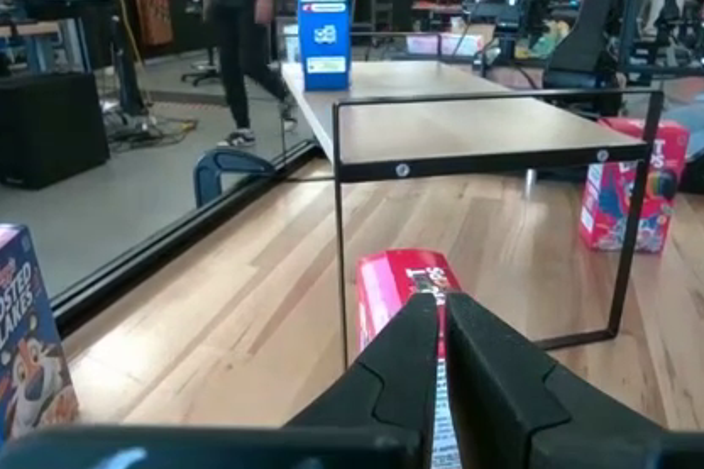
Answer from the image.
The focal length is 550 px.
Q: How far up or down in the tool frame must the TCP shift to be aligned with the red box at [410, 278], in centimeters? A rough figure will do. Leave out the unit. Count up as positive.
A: -4
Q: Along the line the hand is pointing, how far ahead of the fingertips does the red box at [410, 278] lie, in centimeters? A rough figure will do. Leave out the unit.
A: 11
